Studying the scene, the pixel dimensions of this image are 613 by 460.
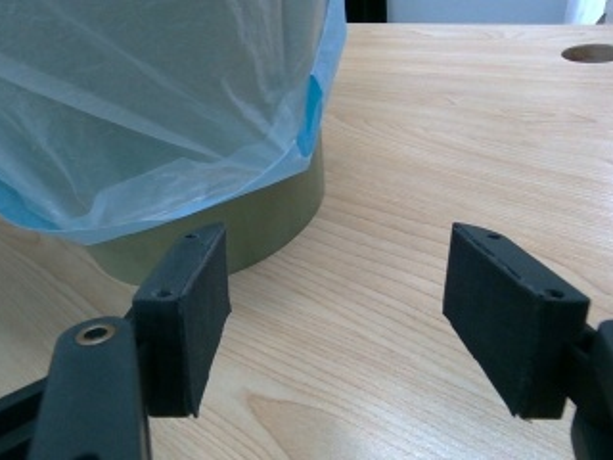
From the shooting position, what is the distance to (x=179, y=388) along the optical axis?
73mm

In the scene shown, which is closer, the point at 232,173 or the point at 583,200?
the point at 232,173

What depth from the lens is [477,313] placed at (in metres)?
0.089

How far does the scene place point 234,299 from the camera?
0.211 meters

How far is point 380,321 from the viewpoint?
0.613 feet

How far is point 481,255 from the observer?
3.43 inches

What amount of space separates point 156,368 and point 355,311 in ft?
0.431

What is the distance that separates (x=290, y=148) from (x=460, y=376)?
11.0cm

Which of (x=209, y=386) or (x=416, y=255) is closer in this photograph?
(x=209, y=386)

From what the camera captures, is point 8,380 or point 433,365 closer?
point 433,365

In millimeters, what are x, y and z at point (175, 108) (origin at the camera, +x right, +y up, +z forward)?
(-49, 45, 154)

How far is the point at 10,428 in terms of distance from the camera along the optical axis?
0.204 feet

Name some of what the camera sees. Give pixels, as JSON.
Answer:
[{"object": "olive band", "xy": [261, 225]}]

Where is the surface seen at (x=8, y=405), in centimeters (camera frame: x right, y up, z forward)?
(-4.5, -2.7, 6.2)

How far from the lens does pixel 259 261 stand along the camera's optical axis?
0.757 ft

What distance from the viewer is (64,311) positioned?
0.741 ft

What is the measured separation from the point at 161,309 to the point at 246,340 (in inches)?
4.98

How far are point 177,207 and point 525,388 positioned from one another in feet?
0.443
